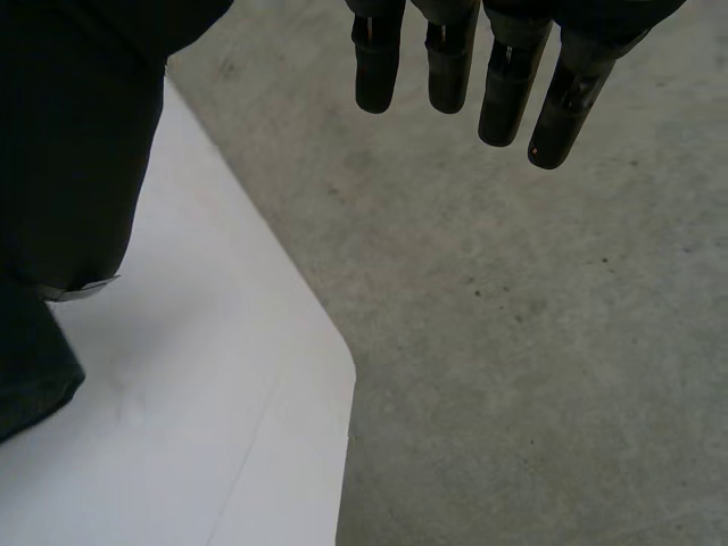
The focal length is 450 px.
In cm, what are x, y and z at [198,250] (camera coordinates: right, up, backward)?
(-15.5, 1.8, -43.0)

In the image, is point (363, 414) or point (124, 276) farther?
point (363, 414)

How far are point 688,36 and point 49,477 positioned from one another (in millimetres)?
726

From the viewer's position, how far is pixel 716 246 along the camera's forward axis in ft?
1.991

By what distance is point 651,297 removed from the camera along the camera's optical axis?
0.638 metres

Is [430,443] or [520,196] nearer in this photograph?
[520,196]

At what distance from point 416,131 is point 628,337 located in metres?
0.436

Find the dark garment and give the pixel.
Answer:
[29, 377]

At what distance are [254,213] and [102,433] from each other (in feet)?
1.331

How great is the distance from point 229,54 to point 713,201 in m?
0.661

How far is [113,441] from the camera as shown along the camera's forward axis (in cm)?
25.0

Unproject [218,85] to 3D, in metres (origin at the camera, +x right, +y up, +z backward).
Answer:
(-0.183, 0.238, -0.579)

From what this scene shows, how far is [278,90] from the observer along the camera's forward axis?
57.6 cm

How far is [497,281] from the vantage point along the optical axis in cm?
64.5

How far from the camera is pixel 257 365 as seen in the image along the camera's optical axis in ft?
1.384

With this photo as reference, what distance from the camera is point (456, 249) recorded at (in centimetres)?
63.3

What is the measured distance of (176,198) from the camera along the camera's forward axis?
0.443 metres

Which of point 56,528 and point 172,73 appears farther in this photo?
point 172,73
